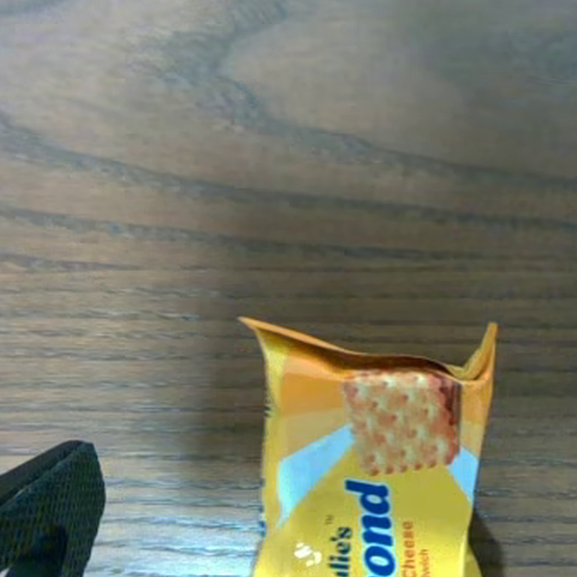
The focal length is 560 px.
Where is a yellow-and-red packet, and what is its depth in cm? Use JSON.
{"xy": [375, 415], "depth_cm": 11.6}
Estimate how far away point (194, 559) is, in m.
0.139
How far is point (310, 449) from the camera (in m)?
0.117
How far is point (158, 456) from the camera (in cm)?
14.3
